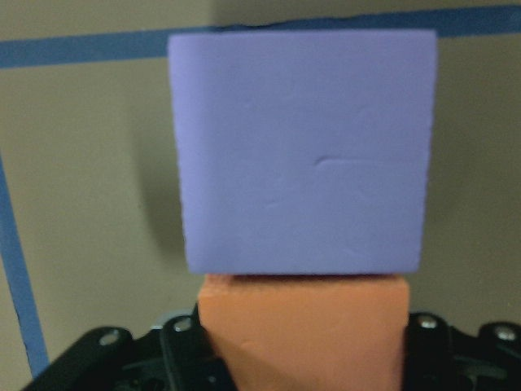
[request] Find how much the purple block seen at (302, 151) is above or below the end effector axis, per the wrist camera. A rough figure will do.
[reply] Up: 6 centimeters.
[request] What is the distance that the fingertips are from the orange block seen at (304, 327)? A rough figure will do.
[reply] Approx. 6 centimeters.
